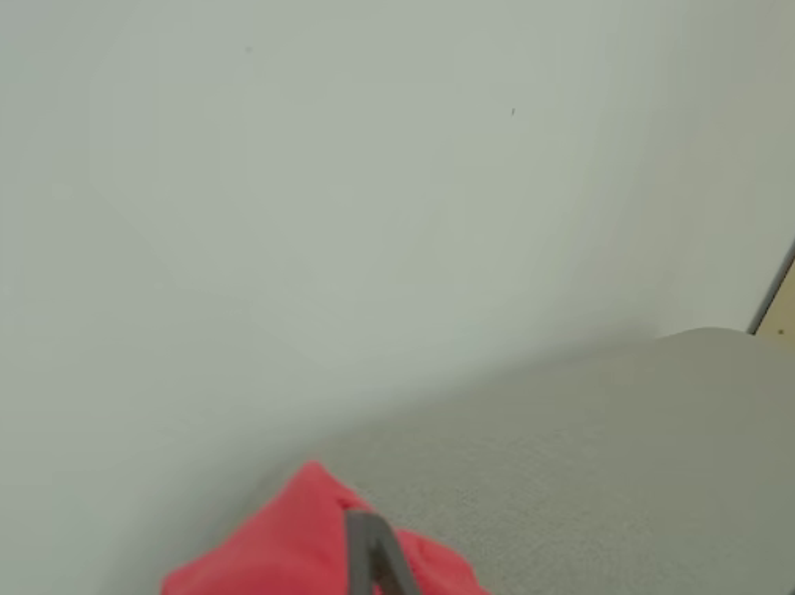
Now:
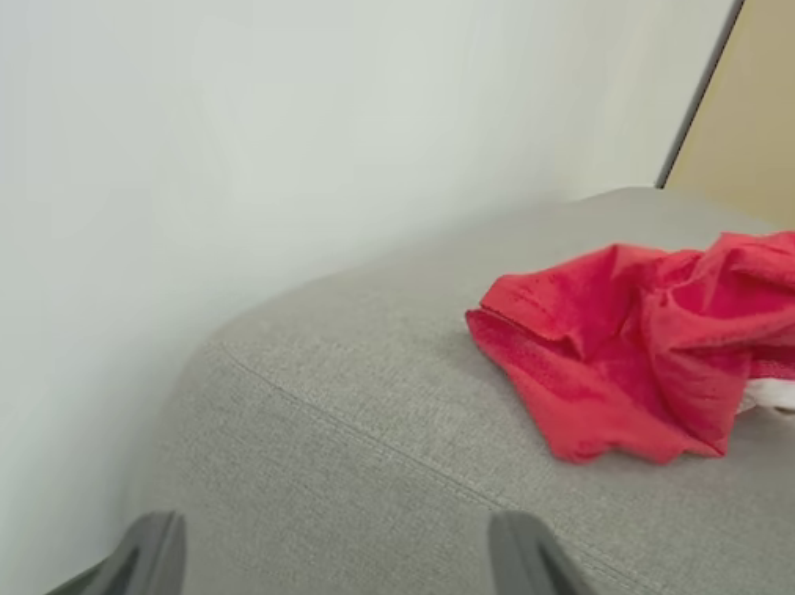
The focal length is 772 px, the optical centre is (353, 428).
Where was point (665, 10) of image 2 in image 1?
[755, 161]
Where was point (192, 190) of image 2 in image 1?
[271, 345]
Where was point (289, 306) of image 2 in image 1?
[336, 450]
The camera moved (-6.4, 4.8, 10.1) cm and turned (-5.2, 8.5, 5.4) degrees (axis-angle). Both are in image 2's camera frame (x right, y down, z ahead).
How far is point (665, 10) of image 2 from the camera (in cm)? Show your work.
In image 1: (755, 161)
Lens distortion: too large to triangulate
Depth ≈ 118.4 cm
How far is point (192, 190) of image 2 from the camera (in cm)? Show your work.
In image 1: (271, 345)
Lens distortion: small
Corrected for the turn = (271, 345) rotated by (5.2, -8.5, -5.4) degrees = (139, 284)
Parallax in y = 284 − 190 = 94 px
Pixels from centre = 284 − 428 = -144 px
Depth = (focal length × move down − pixels from centre × move ahead) / parallax = (772 × 4.8 − (-144) × 10.1) / 94 = (3705.6 − (-1454.4)) / 94 = 5160 / 94 = 54.9 cm
